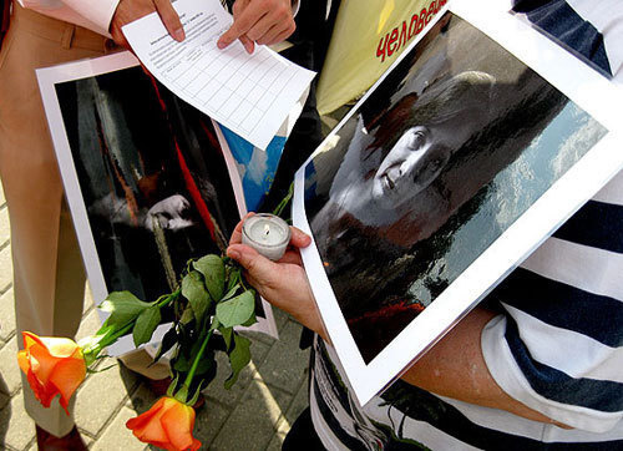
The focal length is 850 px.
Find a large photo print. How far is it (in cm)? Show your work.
Position in the image: (147, 177)
Opposite edges: (80, 62), (252, 329)
Apparent size = √((252 - 80)² + (329 - 62)²) = 318 px
Physical size ≈ 41.1 cm
Depth = focal length × physical size / apparent size = 850 × 41.1 / 318 = 109.9 cm
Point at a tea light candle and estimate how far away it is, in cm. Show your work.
Position in the image: (267, 234)
Opposite edges: (244, 221), (285, 247)
Apparent size = √((285 - 244)² + (247 - 221)²) = 49 px
Physical size ≈ 5.4 cm
Depth = focal length × physical size / apparent size = 850 × 5.4 / 49 = 93.7 cm
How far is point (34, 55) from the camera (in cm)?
120.6
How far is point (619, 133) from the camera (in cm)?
72.5
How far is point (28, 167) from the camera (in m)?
1.242
